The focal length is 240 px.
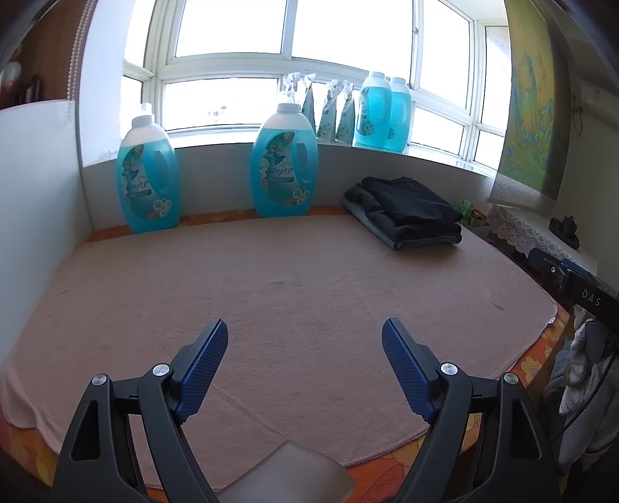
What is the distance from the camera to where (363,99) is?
2.239 ft

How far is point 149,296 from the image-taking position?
30.4cm

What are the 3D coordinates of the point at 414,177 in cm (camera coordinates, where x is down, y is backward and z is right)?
(-26.7, -70.5, 36.4)

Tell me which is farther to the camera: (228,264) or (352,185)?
(352,185)

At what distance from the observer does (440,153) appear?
55.23 inches

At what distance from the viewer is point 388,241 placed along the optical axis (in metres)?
0.492

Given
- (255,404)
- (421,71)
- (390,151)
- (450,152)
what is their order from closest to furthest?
(255,404), (390,151), (421,71), (450,152)

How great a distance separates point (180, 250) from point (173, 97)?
1102 millimetres

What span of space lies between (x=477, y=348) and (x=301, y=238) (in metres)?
0.388

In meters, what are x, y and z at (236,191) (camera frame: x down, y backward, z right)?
(-0.171, -0.588, -0.178)

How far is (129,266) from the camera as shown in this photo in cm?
36.1

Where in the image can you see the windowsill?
(437,153)

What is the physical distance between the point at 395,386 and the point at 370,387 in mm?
31

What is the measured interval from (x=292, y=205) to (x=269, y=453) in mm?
523

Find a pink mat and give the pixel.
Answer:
(294, 279)

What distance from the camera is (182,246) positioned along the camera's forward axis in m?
0.432

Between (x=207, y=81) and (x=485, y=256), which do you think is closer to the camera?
(x=485, y=256)

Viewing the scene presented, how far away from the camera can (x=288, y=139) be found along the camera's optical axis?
1.611 ft

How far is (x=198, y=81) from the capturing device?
0.926m
